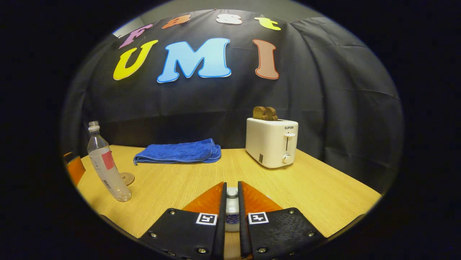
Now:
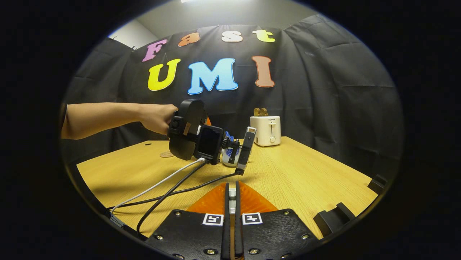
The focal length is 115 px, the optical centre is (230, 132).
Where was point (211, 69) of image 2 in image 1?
[194, 49]
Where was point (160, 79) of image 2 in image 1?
[127, 65]
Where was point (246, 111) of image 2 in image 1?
[239, 109]
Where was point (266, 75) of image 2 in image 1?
[269, 63]
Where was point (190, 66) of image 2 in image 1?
[167, 47]
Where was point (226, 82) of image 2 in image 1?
[214, 67]
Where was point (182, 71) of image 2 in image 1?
[156, 53]
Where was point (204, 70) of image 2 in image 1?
[185, 51]
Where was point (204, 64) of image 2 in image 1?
[186, 44]
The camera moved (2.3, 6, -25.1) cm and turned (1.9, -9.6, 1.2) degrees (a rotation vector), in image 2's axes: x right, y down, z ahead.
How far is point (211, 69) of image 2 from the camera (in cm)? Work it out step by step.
In image 1: (194, 49)
Lens distortion: too large to triangulate
Depth by eye ≈ 71.5 cm
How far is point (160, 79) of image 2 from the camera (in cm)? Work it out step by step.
In image 1: (127, 65)
Lens distortion: too large to triangulate
Depth by eye ≈ 69.0 cm
